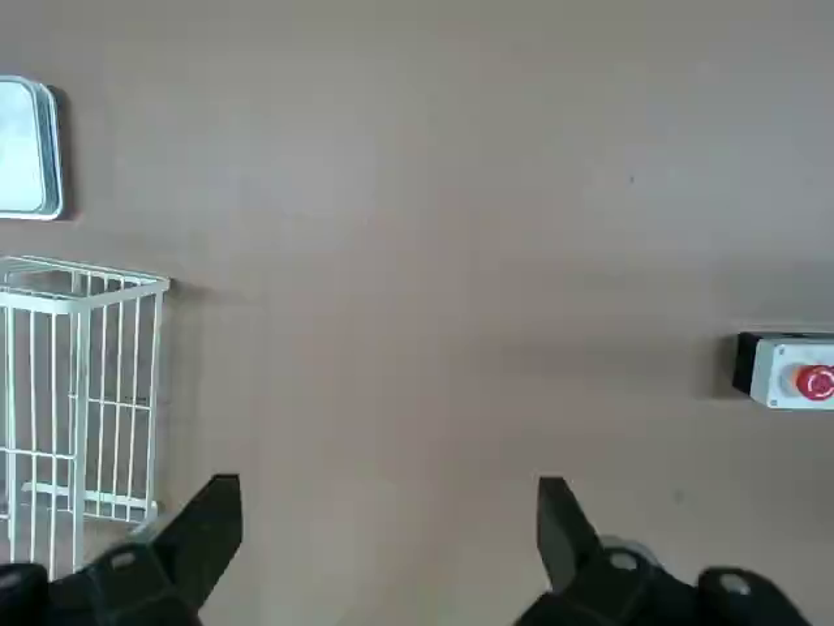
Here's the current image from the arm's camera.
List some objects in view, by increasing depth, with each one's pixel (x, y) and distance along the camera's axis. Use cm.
emergency stop button box: [779, 371]; 53.4 cm
clear plastic container: [30, 167]; 54.9 cm
white wire basket: [108, 476]; 64.3 cm

